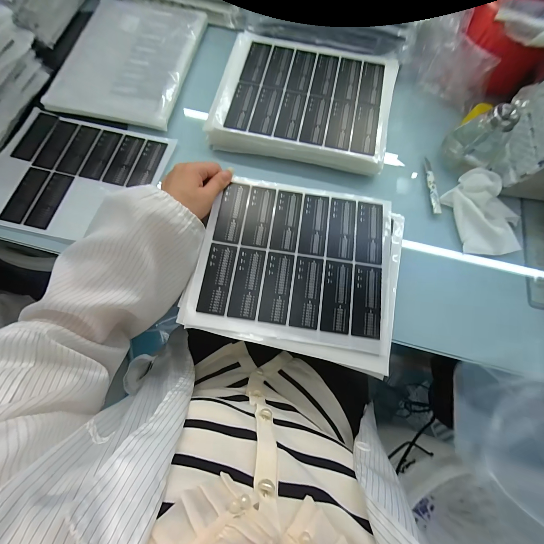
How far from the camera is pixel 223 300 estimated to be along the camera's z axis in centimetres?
31.2

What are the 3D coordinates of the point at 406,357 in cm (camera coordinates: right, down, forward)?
(54.1, 34.2, 99.2)

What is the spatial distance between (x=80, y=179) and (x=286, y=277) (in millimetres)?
356

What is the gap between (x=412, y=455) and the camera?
0.506 metres

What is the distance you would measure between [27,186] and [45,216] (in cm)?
6.2

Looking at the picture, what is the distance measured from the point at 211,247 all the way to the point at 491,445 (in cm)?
37.6

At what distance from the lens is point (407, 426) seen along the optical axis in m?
0.766

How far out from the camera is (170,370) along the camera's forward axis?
367 millimetres

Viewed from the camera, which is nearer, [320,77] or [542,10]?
[320,77]

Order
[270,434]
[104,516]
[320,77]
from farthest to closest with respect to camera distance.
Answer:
1. [320,77]
2. [270,434]
3. [104,516]

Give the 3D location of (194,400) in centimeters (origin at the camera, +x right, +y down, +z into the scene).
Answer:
(-8.6, 14.3, 27.6)

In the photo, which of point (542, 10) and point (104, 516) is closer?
point (104, 516)

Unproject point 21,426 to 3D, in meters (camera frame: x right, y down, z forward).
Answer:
(-0.188, 0.116, 0.185)

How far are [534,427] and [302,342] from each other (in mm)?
254

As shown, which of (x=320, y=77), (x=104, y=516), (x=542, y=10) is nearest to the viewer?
(x=104, y=516)

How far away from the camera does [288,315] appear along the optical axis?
1.012 feet

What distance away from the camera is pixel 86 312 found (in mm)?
262

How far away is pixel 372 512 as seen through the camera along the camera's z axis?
0.194 metres

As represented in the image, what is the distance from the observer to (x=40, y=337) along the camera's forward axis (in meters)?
0.248

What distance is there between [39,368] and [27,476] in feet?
0.361

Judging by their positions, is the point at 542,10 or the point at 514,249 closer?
the point at 514,249

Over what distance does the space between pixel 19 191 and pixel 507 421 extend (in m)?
0.693

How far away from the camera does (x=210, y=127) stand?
1.209 ft
